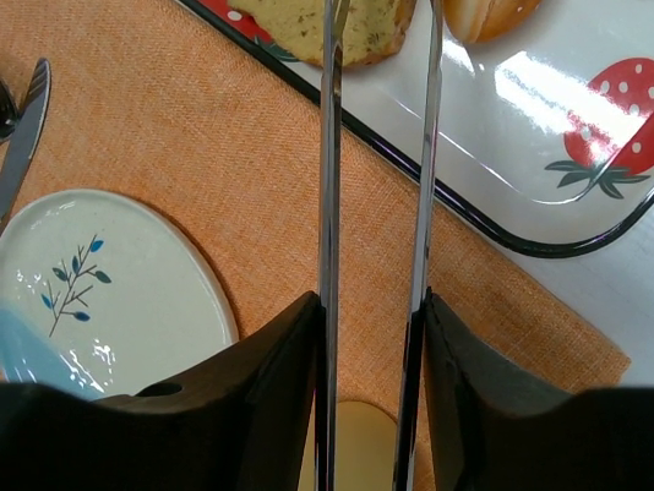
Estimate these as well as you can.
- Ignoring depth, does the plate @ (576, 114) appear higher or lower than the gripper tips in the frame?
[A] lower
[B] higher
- [B]
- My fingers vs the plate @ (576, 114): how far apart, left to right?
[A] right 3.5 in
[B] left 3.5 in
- [A]
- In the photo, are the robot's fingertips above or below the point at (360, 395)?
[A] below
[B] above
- [B]
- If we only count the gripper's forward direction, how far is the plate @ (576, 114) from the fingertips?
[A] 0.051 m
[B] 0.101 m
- [B]
